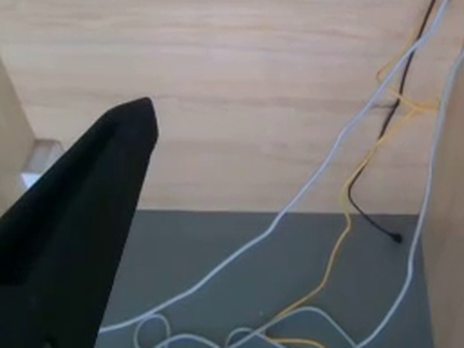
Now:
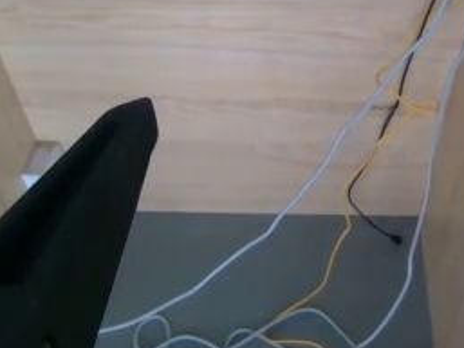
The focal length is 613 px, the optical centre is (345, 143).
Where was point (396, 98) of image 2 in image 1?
[396, 96]
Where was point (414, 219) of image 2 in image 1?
[414, 217]
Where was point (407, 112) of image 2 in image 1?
[407, 111]
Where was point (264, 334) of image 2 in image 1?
[264, 333]
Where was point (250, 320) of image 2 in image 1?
[250, 318]
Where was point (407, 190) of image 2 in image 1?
[407, 189]
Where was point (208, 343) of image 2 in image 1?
[208, 342]
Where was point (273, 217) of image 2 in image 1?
[274, 215]
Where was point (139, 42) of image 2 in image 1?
[139, 40]
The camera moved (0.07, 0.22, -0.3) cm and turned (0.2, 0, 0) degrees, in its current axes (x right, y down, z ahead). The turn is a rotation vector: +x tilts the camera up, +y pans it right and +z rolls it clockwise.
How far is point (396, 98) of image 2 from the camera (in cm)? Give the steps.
In image 1: (396, 96)
Lens distortion: small
With the camera's turn undone = (396, 96) rotated by (-0.2, 0, 0) degrees = (396, 98)
Disparity in x = 396 - 396 = 0 px, too small to triangulate
Depth: about 105.6 cm
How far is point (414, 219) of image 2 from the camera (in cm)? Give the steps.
In image 1: (414, 217)
Lens distortion: small
With the camera's turn undone = (414, 217) rotated by (-0.2, 0, 0) degrees = (414, 219)
Disparity in x = 414 - 414 = 0 px, too small to triangulate
Depth: about 129.6 cm
